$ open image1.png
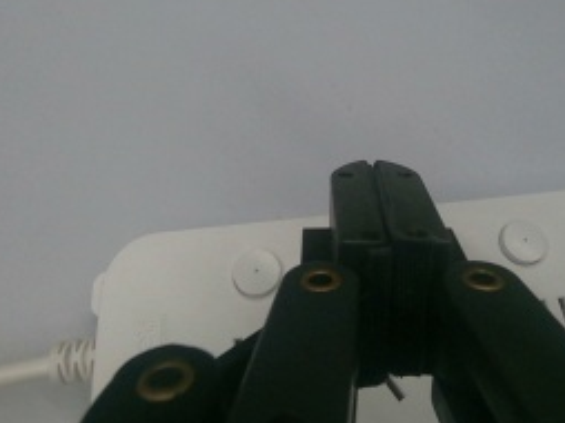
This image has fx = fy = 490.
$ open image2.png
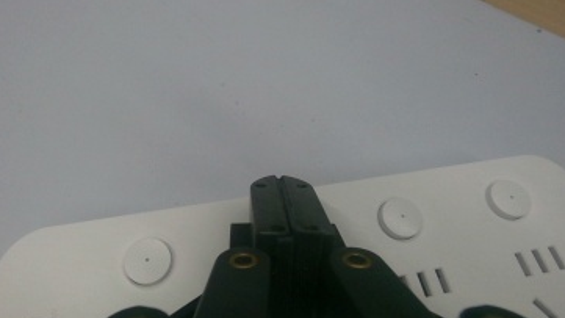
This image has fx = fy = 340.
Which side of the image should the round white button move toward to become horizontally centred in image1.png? left
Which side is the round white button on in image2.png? left
